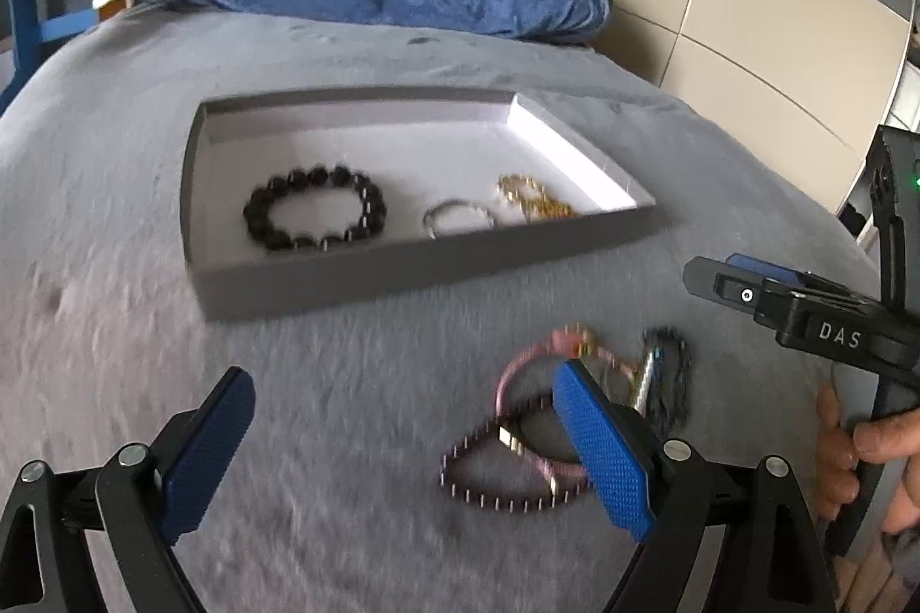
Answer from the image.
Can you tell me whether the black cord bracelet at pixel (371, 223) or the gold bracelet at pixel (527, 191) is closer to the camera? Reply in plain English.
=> The nearer one is the black cord bracelet.
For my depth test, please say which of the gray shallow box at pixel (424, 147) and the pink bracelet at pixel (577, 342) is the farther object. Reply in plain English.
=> The gray shallow box, I'd say.
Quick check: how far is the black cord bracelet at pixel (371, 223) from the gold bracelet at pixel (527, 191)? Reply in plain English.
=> ~12.8 centimeters
